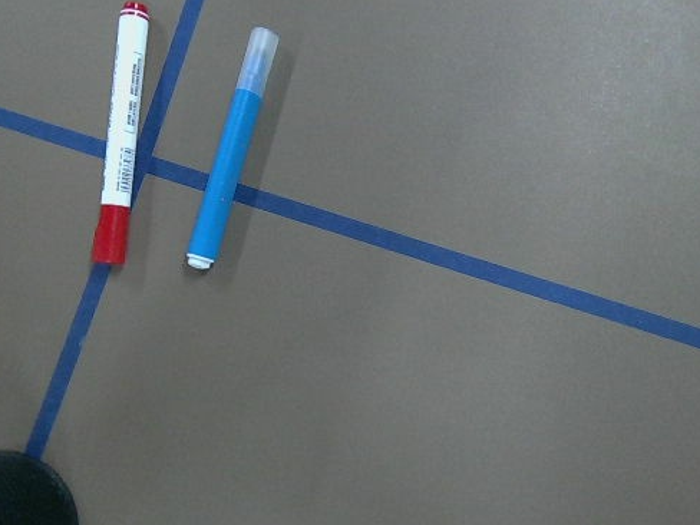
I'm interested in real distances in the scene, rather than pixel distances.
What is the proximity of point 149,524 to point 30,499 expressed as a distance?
6.1 cm

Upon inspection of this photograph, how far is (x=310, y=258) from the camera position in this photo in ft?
1.168

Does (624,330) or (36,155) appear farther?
(36,155)

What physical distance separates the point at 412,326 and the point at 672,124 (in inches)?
6.91

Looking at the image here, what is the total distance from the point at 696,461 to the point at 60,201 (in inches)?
14.30

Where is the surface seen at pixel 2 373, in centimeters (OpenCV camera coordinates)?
(-18.9, 6.0, 35.9)

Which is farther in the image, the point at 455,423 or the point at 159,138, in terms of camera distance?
the point at 159,138

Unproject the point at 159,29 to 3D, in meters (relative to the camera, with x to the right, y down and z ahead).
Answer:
(-0.107, -0.132, 0.373)

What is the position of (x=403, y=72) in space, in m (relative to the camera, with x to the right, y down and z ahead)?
(0.029, -0.104, 0.363)

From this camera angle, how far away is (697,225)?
0.346 m

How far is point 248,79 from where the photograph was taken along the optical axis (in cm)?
35.5

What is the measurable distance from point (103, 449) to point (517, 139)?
0.905ft

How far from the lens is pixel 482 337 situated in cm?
34.7

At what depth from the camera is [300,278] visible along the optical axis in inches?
13.98

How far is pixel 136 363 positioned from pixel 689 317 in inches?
11.46

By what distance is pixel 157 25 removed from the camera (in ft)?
1.225

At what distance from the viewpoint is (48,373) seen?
0.357 meters

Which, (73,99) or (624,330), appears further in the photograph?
(73,99)

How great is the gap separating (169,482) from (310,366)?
9.6 centimetres

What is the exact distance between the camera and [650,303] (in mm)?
344

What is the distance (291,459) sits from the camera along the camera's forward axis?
0.346 m
